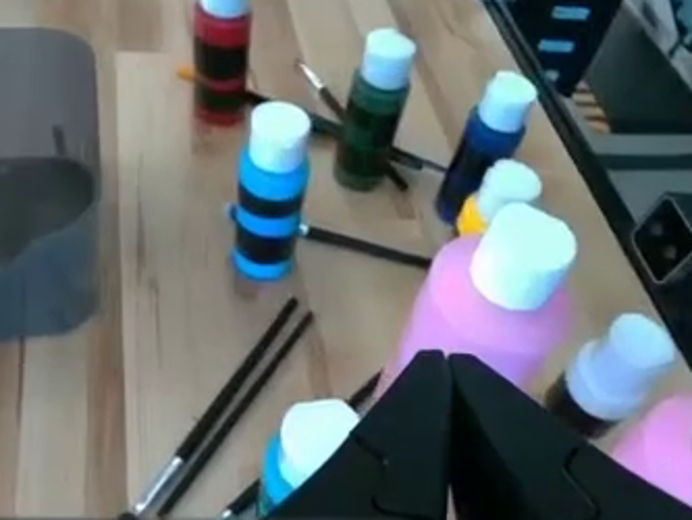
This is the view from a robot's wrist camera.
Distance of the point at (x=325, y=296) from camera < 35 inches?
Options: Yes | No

Yes

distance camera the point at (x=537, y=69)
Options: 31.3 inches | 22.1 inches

22.1 inches

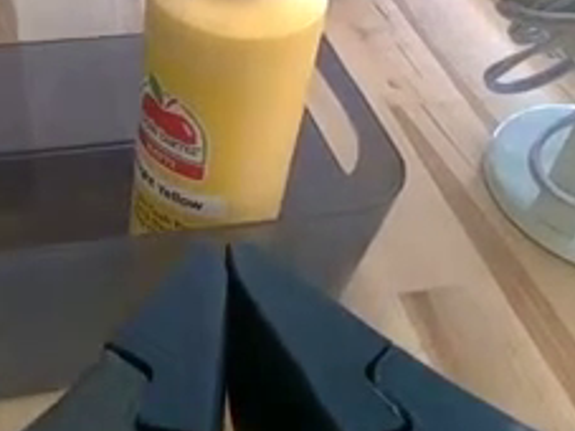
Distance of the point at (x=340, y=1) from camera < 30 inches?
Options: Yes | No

Yes

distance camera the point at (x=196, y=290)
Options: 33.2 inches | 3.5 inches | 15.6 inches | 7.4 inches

3.5 inches

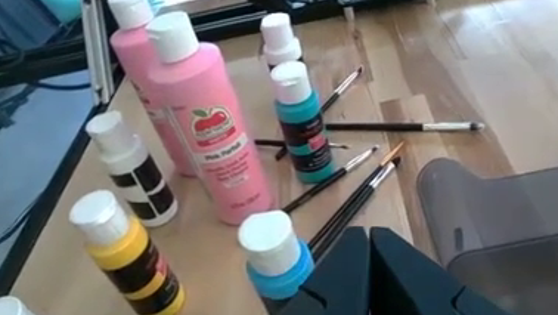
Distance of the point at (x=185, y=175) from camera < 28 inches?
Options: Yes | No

Yes

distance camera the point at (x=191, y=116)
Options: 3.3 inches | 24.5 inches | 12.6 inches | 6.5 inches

12.6 inches

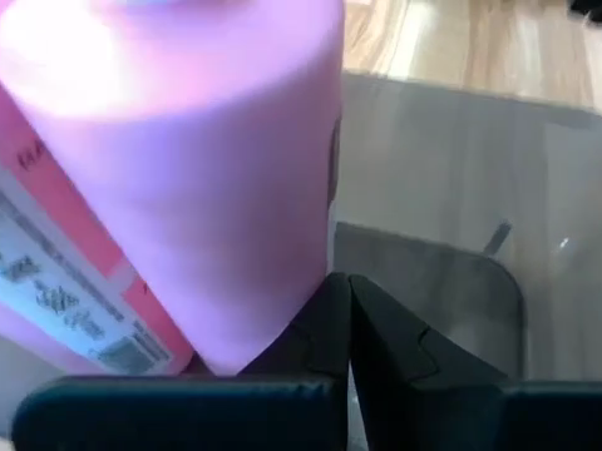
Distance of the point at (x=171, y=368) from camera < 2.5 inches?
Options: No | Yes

No

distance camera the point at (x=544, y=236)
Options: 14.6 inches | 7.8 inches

7.8 inches

